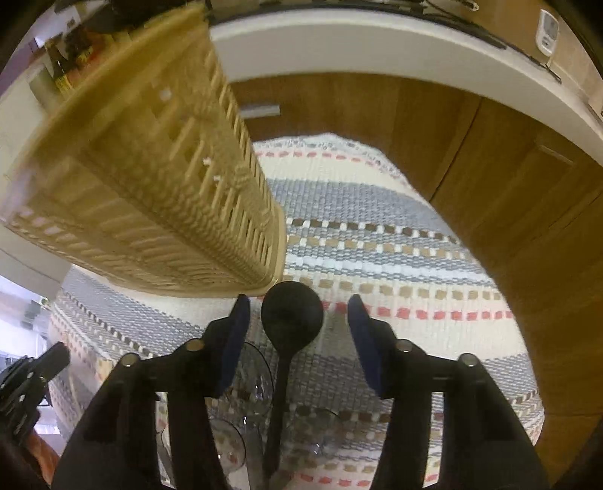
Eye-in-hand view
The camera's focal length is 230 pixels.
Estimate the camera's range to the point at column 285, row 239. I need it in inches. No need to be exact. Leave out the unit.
6
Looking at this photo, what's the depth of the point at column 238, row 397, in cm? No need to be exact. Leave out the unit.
13
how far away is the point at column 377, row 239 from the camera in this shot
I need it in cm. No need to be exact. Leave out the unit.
15
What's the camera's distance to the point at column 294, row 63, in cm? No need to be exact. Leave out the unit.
15
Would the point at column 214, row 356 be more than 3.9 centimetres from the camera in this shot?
Yes.
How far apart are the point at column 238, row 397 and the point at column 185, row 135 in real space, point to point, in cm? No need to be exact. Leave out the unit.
15
